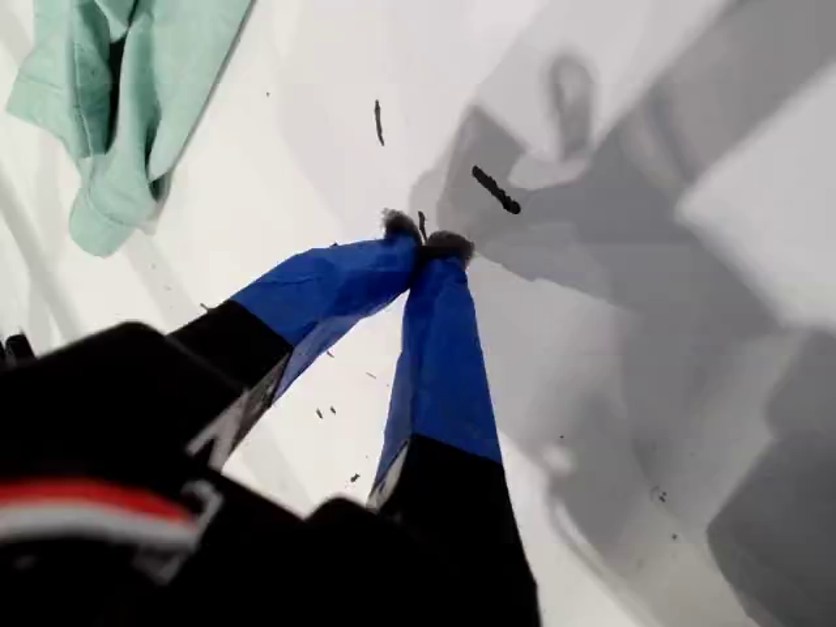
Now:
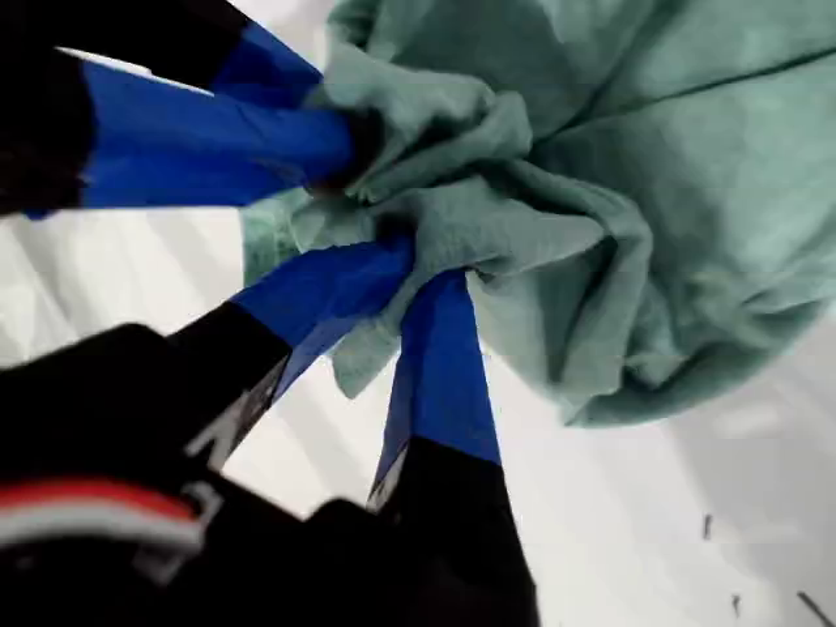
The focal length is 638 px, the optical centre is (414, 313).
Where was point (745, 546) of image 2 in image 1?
[419, 149]
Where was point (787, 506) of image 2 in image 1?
[447, 50]
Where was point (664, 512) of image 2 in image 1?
[341, 137]
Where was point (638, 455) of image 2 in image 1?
[305, 56]
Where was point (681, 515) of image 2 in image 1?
[355, 132]
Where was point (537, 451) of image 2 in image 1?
[233, 110]
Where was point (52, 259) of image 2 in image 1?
out of view
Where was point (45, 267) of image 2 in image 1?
out of view
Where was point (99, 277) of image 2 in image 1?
out of view
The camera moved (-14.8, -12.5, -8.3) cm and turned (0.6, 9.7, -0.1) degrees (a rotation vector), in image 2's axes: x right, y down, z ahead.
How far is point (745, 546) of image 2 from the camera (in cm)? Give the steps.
Same point in image 1: (419, 149)
Lens distortion: small
Without the rotation = (419, 149) rotated by (-0.6, -9.7, 0.1) degrees = (311, 154)
Shift in x = 311 - 745 = -434 px
Pixels from centre = 311 - 414 = -103 px
Depth = (focal length * move right - pixels from centre * move ahead) / shift = (638 * (-14.8) - (-103) * (-8.3)) / (-434) = (-9442.4 - 854.9) / (-434) = -10297.3 / (-434) = 23.7 cm
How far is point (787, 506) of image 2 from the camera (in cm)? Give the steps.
Same point in image 1: (447, 50)
Lens distortion: small
Without the rotation = (447, 50) rotated by (-0.6, -9.7, 0.1) degrees = (339, 56)
Shift in y = 56 - 506 = -450 px
Pixels from centre = 56 - 313 = -257 px
Depth = (focal length * move down - pixels from centre * move ahead) / shift = (638 * (-12.5) - (-257) * (-8.3)) / (-450) = (-7975 - 2133.1) / (-450) = -10108.1 / (-450) = 22.5 cm
